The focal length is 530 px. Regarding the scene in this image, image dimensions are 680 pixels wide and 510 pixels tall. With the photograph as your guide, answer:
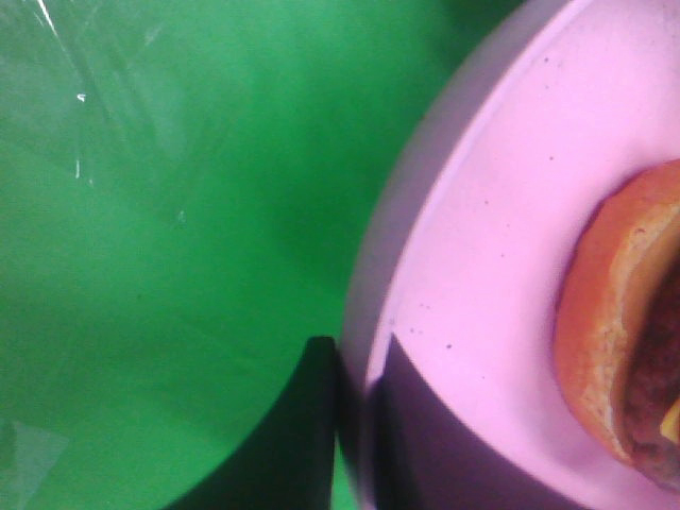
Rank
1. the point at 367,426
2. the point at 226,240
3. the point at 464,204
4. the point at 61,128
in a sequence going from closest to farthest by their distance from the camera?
the point at 367,426 < the point at 464,204 < the point at 61,128 < the point at 226,240

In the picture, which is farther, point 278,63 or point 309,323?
point 309,323

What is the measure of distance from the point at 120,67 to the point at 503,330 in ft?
0.451

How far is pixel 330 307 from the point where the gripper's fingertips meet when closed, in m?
0.130

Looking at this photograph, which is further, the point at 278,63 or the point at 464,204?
the point at 278,63

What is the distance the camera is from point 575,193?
0.455ft

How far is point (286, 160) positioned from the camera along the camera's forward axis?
21.1cm

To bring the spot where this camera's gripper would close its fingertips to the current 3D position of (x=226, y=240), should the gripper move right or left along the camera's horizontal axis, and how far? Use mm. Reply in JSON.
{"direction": "left", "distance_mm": 45}

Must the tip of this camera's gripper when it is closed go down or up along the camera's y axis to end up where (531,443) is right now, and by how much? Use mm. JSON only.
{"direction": "down", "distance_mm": 26}

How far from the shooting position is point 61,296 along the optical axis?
0.594 feet

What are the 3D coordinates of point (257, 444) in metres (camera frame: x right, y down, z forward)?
(-0.012, 0.029, 0.075)

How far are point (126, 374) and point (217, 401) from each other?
0.045 meters

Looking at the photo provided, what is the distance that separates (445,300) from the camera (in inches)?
4.99

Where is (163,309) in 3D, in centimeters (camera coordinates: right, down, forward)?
(-6.8, 2.8, 20.4)

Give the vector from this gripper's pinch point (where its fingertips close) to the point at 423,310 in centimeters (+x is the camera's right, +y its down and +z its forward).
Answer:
(1.9, -1.4, 0.3)

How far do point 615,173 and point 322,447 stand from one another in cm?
10.9

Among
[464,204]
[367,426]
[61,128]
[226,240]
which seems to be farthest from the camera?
[226,240]

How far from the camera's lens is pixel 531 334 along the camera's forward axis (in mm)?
146

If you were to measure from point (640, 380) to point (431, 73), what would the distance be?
0.143m

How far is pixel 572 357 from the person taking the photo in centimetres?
14.7

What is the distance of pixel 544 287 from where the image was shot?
0.145m

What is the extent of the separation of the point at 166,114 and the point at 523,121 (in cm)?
11.6

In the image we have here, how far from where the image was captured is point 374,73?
0.214 meters

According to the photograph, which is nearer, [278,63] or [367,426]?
[367,426]

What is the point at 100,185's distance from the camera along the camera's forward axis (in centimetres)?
17.6

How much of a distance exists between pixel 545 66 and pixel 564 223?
0.044 metres

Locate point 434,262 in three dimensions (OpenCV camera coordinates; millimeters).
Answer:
(21, 6, 122)
